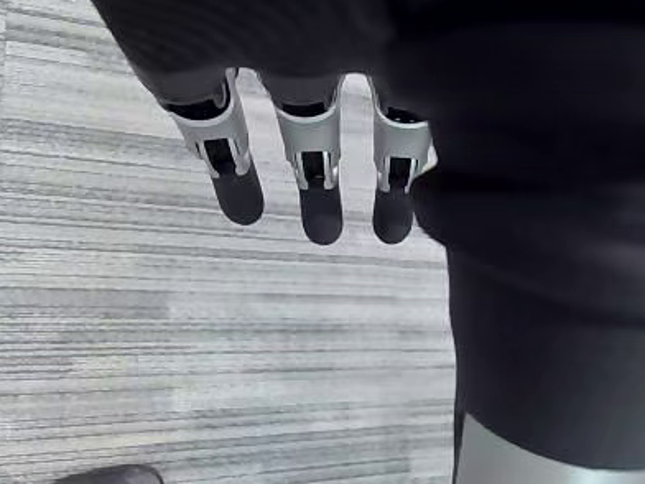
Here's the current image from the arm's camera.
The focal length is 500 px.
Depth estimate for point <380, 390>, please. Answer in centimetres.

about 59.7 centimeters

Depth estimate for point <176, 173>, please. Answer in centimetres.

about 62.3 centimeters

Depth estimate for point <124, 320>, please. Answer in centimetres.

about 56.8 centimeters

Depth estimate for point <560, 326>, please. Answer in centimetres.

about 5.8 centimeters

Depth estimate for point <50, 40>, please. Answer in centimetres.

about 63.8 centimeters

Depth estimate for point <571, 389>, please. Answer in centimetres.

about 6.0 centimeters

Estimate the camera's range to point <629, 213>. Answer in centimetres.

about 5.1 centimeters

